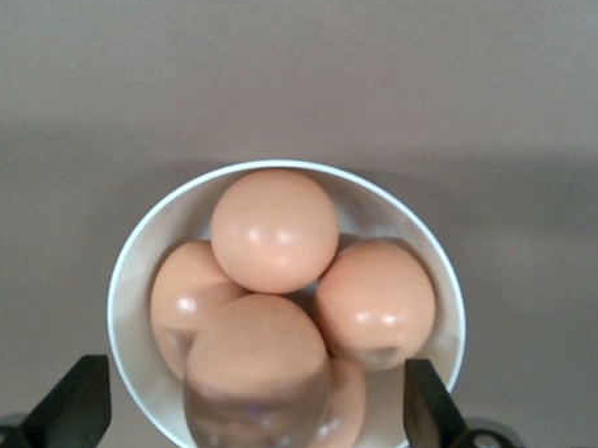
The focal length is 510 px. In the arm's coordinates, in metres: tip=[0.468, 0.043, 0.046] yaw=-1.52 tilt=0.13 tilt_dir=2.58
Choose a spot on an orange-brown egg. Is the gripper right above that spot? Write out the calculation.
Orange-brown egg: at (258, 367)
Going straight down, the gripper lands at: (261, 369)
Gap right in the picture ≈ 0.002 m
Gap up in the picture ≈ 0.014 m
Picture right, in the arm's axes = (cos(yaw), sin(yaw)) = (cos(-1.52), sin(-1.52)) = (0.051, -0.999)
Picture up, in the arm's axes = (-sin(yaw), cos(yaw)) = (0.999, 0.051)
Move = gap right × picture right + gap up × picture up = 0.002 × (0.051, -0.999) + 0.014 × (0.999, 0.051) = (0.014, -0.001) m
Goal = tip + move = (0.468, 0.043) + (0.014, -0.001) = (0.482, 0.042) m
Distance to move = √(0.014² + (-0.001)²) = 0.014 m
Lined up (within 0.02 m)? 0.014 < 0.02, so yes
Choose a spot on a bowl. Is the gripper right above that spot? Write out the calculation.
Bowl: at (368, 209)
Going straight down, the gripper lands at: (261, 369)
Gap right in the picture ≈ 0.035 m
Gap up in the picture ≈ 0.046 m
Picture right, in the arm's axes = (cos(yaw), sin(yaw)) = (cos(-1.52), sin(-1.52)) = (0.051, -0.999)
Picture up, in the arm's axes = (-sin(yaw), cos(yaw)) = (0.999, 0.051)
Move = gap right × picture right + gap up × picture up = 0.035 × (0.051, -0.999) + 0.046 × (0.999, 0.051) = (0.048, -0.033) m
Goal = tip + move = (0.468, 0.043) + (0.048, -0.033) = (0.516, 0.010) m
Distance to move = √(0.048² + (-0.033)²) = 0.058 m
Lined up (within 0.02 m)? 0.058 ≥ 0.02, so no
